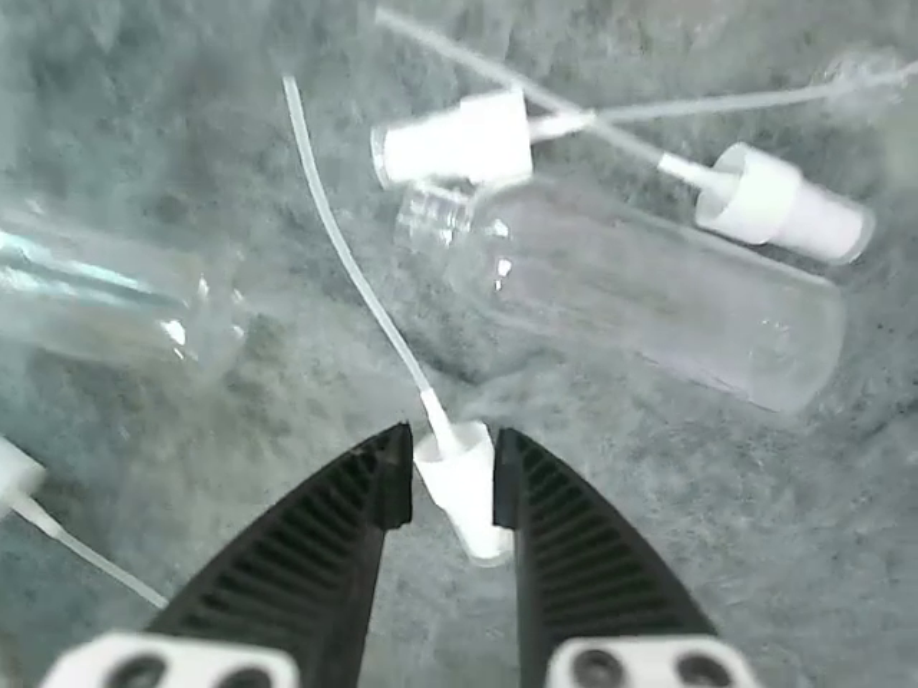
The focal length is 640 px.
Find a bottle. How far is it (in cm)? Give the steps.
Position in the image: (552, 258)
Edge pixels: (402, 204), (835, 365)
Size in the image = sqrt((835 - 402)**2 + (365 - 204)**2) = 462 px
Physical size ~ 13.6 cm
Depth = focal length * physical size / size in the image = 640 * 13.6 / 462 = 18.8 cm
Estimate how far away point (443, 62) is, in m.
0.179
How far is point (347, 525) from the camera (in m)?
0.104
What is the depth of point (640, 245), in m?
0.187
